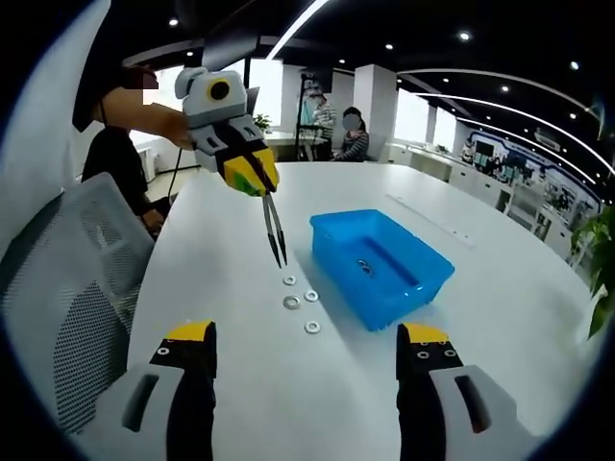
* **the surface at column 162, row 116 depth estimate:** 8.0 inches
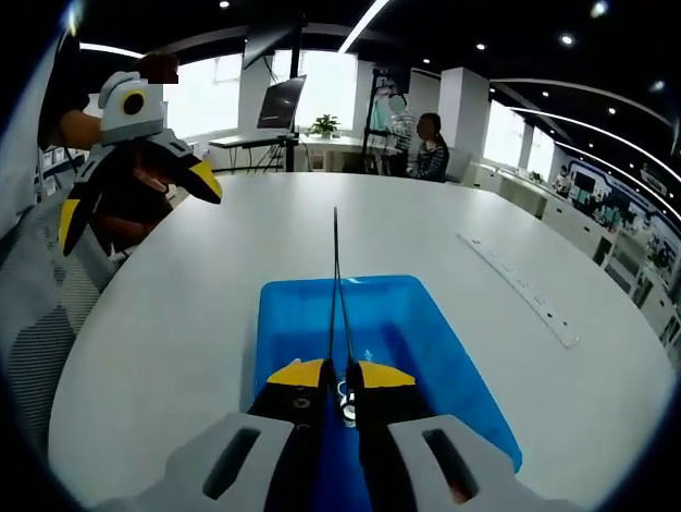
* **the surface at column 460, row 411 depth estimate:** 4.1 inches
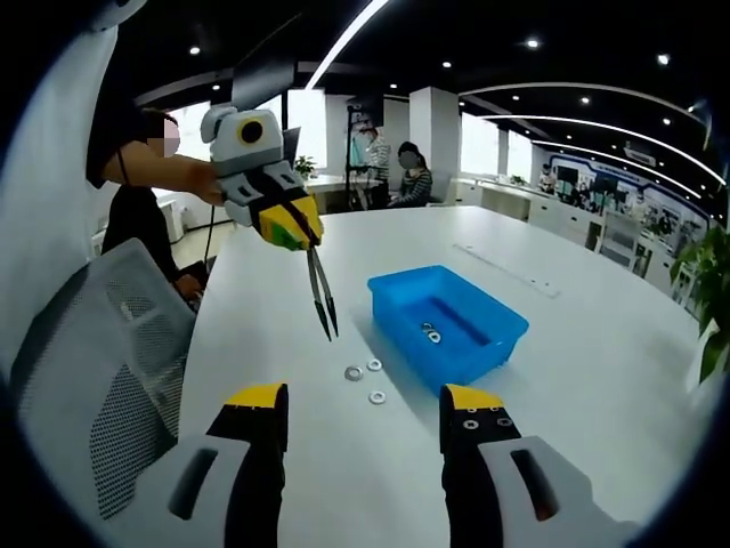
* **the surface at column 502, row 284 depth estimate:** 15.4 inches
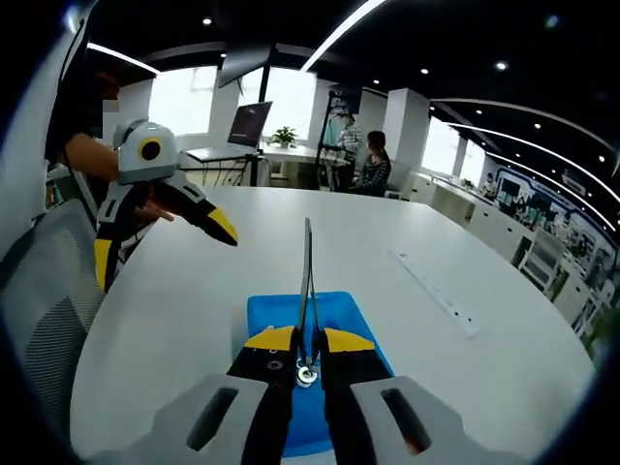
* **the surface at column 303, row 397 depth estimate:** 6.1 inches
